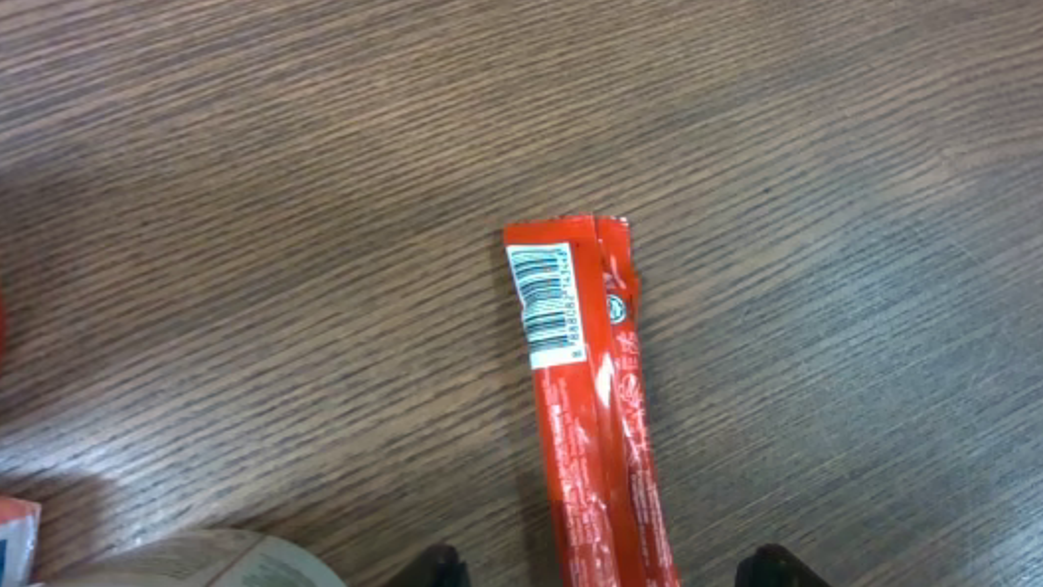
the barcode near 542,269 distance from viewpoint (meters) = 0.159
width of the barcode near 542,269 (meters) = 0.013
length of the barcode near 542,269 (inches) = 1.2
